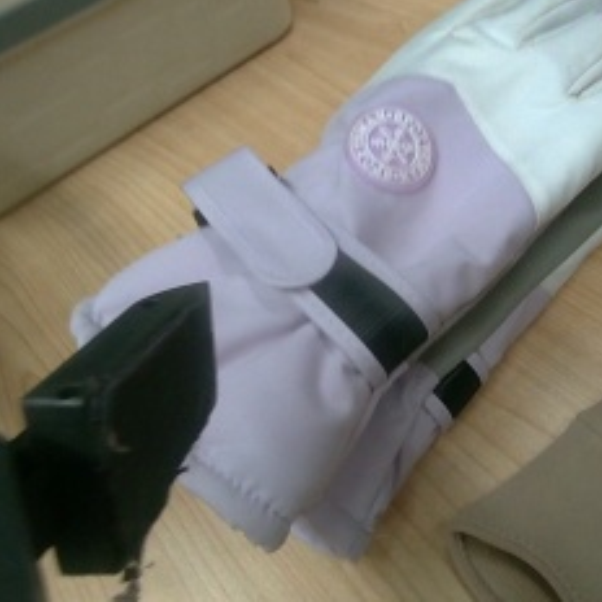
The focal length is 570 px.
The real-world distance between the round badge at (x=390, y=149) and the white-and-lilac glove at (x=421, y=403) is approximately 8 cm.
